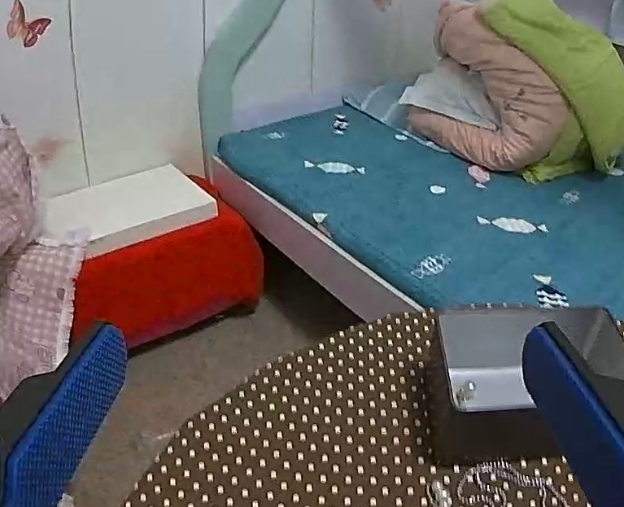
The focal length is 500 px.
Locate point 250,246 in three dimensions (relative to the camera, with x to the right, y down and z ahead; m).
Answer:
(-0.168, -0.019, 1.358)

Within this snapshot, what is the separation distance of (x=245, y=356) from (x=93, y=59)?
909 mm

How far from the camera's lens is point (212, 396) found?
48.46 inches

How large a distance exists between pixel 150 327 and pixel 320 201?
1.831 ft

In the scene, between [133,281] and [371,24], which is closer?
[133,281]

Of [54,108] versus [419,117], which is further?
[419,117]

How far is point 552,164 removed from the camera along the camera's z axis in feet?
4.28

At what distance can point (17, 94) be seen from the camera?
3.627 ft

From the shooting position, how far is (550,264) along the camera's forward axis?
98.3 cm

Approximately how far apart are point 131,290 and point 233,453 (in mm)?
944

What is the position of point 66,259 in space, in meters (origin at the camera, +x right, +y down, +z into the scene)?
(-0.570, 0.027, 1.065)

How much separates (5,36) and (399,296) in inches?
45.00

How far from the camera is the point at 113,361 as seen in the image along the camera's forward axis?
10.8 centimetres

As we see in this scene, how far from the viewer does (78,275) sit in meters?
1.09

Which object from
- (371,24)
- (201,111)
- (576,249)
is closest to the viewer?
(576,249)

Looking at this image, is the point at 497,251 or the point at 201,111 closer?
the point at 497,251

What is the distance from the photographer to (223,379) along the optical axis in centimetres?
128.0

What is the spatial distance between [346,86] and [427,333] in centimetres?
147.4

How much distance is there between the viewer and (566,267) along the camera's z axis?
3.187 ft

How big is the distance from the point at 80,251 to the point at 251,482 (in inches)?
37.12

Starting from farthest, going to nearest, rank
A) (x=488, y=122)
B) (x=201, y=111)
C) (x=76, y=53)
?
(x=201, y=111), (x=488, y=122), (x=76, y=53)

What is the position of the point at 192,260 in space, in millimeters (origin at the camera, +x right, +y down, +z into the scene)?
(-308, 21, 1267)

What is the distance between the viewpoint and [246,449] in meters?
0.33
